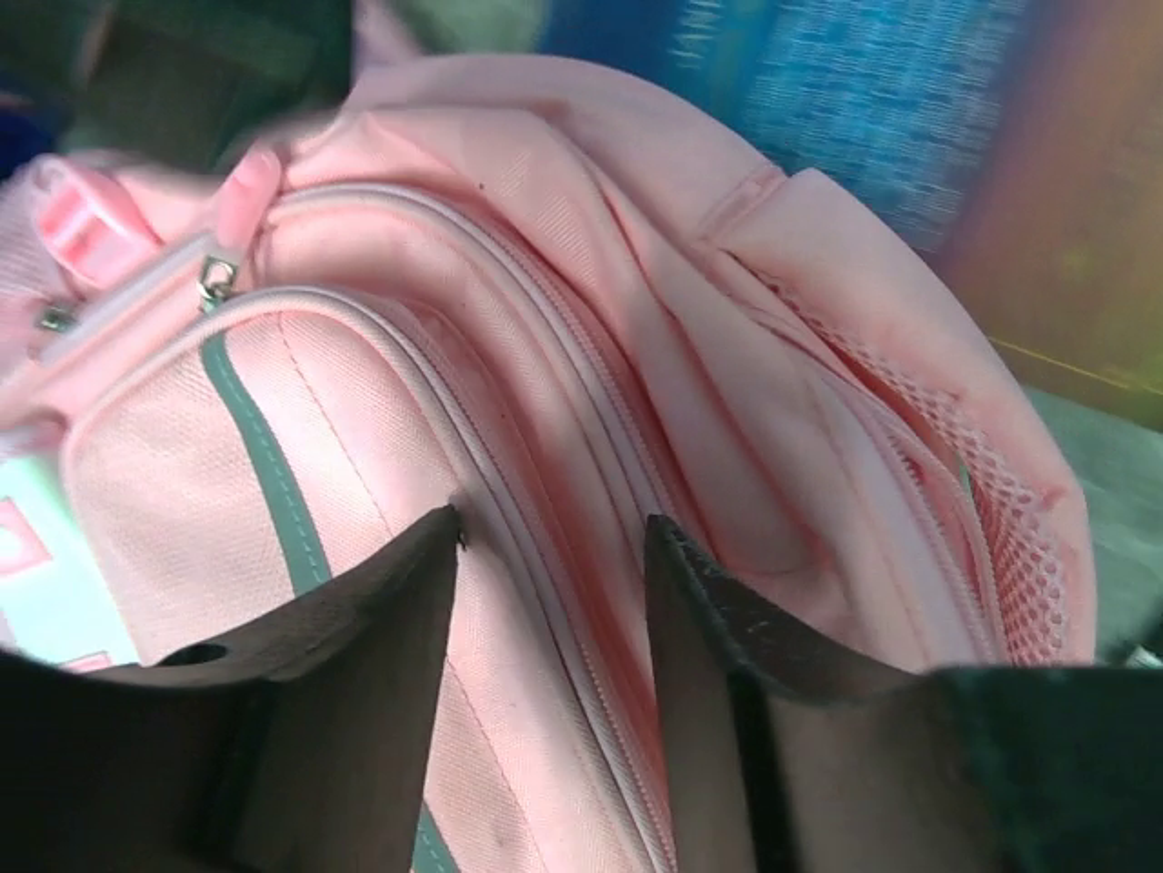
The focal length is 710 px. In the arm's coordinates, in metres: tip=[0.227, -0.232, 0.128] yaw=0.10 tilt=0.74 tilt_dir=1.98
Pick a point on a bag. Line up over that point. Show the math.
Bag: at (546, 273)
Spot straight below the gripper: (550, 525)
Error right in the picture ~ -0.005 m
Error up in the picture ~ 0.052 m
Picture right, in the arm's axes = (cos(yaw), sin(yaw)) = (cos(0.10), sin(0.10)) = (0.995, 0.100)
Picture up, in the arm's axes = (-sin(yaw), cos(yaw)) = (-0.100, 0.995)
Move = error right * picture right + error up * picture up = -0.005 * (0.995, 0.100) + 0.052 * (-0.100, 0.995) = (-0.010, 0.051) m
Goal = tip + move = (0.227, -0.232) + (-0.010, 0.051) = (0.217, -0.181) m
Length of the move = sqrt((-0.010)**2 + 0.051**2) = 0.052 m
Lined up already (within 0.02 m)? 0.052 >= 0.02, so no
